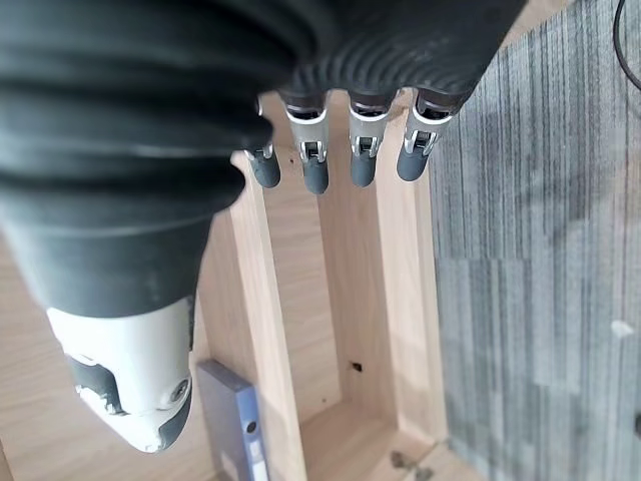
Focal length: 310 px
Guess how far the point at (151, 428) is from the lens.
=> About 66 mm
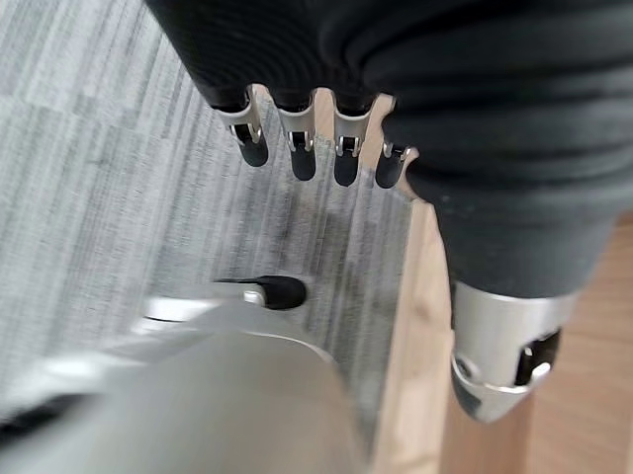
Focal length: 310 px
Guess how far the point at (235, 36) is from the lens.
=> About 67 mm
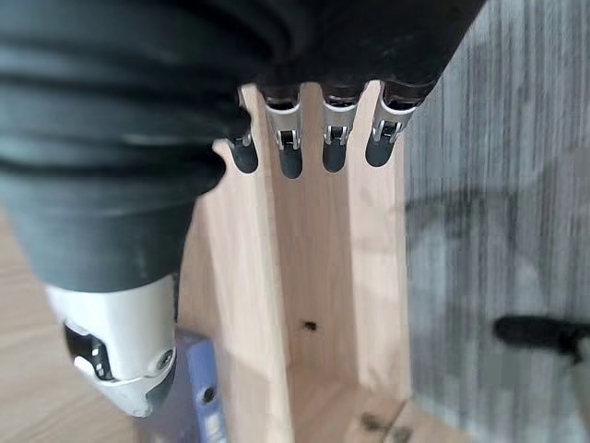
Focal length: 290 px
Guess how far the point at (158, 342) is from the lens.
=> About 64 mm
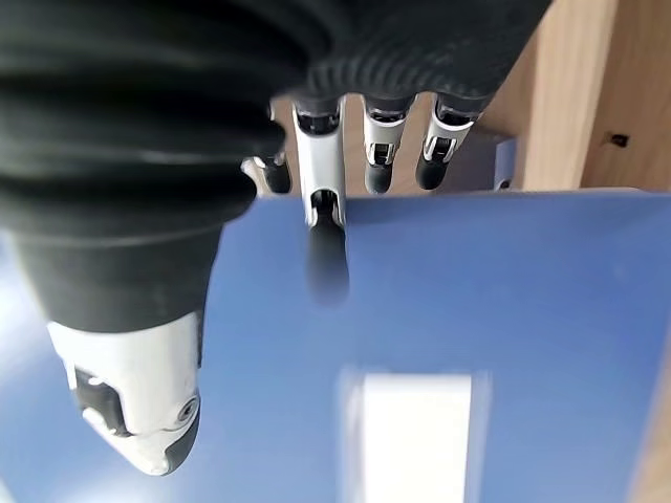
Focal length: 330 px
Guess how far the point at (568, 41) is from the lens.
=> About 397 mm
